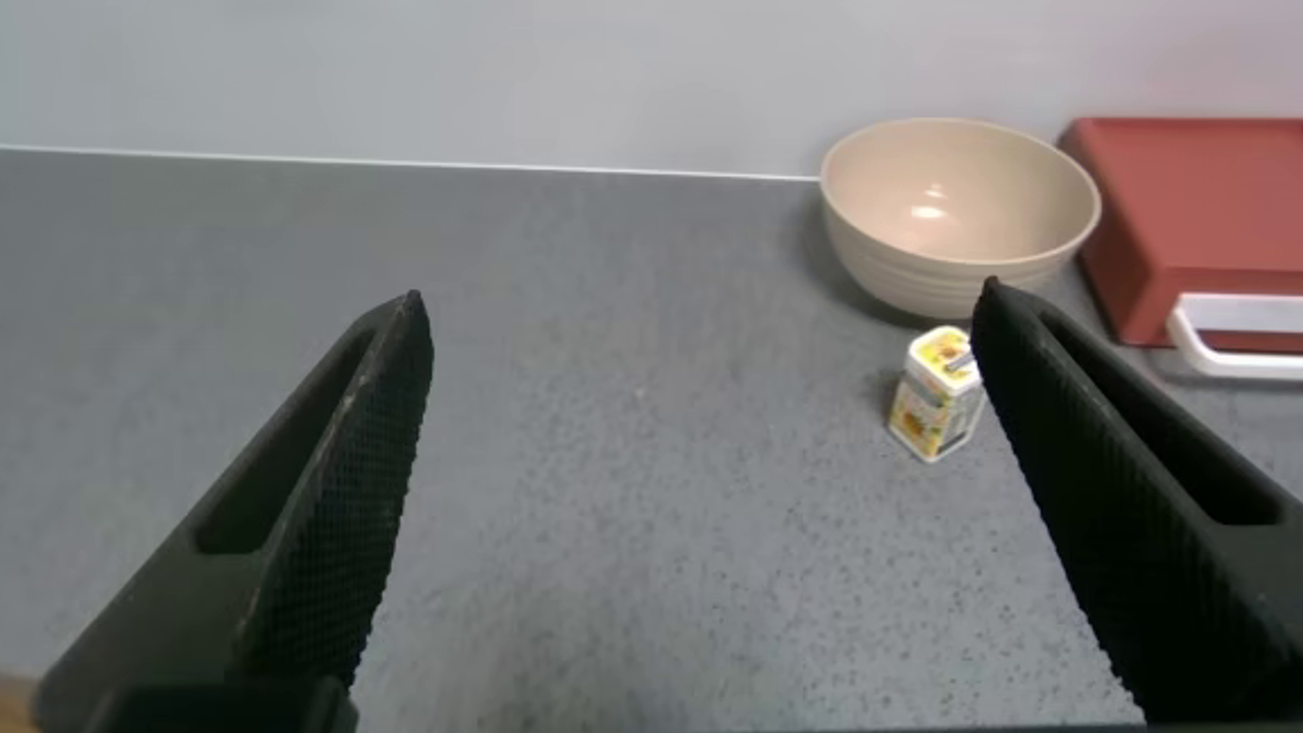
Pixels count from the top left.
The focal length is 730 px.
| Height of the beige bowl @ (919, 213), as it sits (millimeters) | 98 |
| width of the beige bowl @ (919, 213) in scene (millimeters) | 189 |
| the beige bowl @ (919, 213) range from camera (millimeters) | 627 |
